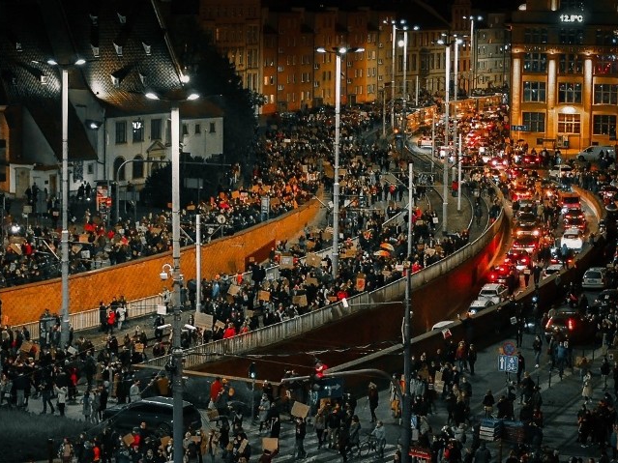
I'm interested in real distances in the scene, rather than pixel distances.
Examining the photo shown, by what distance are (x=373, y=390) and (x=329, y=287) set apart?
55.9ft

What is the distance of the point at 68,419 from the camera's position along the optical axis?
4945 cm

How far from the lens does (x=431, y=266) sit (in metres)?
75.1

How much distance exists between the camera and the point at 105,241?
73123 mm

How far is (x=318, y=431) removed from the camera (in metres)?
48.8

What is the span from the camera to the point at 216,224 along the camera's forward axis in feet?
258

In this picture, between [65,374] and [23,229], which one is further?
[23,229]

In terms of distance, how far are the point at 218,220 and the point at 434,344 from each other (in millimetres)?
21153

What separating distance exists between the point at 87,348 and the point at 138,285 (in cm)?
1606

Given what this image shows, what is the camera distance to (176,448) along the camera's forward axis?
130 ft

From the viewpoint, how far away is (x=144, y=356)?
56.4 meters

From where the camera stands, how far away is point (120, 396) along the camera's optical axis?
166 ft

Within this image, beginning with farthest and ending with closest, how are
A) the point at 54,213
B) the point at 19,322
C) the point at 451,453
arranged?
the point at 54,213 → the point at 19,322 → the point at 451,453

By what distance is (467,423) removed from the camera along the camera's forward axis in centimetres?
5151

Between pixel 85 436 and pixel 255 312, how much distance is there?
19366 millimetres

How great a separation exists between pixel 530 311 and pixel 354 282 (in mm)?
6713

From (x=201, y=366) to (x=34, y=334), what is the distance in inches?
384

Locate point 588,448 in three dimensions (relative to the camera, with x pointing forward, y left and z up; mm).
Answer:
(49815, -7646, -5927)

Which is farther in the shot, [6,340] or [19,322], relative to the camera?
[19,322]

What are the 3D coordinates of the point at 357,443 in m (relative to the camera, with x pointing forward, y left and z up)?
(47.82, -1.27, -5.57)

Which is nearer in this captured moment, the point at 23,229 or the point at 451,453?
the point at 451,453

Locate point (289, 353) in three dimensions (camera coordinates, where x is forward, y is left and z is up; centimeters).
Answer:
(6143, 65, -412)

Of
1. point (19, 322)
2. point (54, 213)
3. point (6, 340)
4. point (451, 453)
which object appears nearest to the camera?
point (451, 453)
